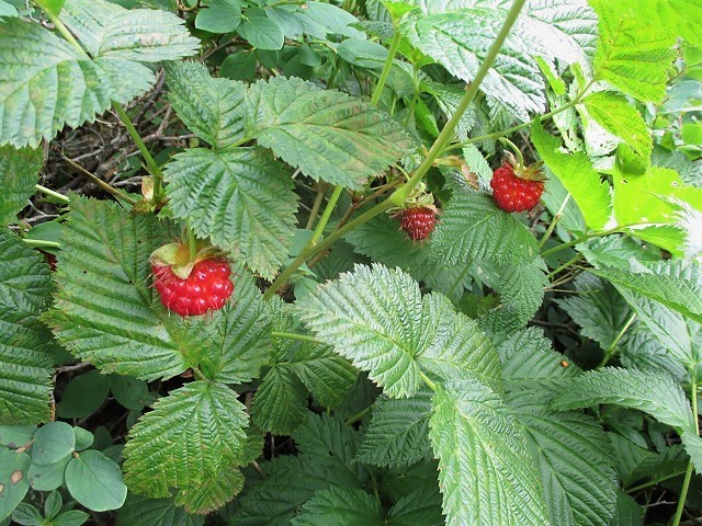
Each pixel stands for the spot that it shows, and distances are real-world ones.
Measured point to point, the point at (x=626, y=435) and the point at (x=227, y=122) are 203 mm apart.
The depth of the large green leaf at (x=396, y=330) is 233 mm.
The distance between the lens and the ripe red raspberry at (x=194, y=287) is 202 mm.
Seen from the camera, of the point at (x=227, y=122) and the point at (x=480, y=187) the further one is the point at (x=480, y=187).
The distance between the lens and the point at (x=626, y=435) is 317 mm.
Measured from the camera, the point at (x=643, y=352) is 329 mm away.
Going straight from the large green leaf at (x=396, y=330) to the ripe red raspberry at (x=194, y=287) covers 61 mm.
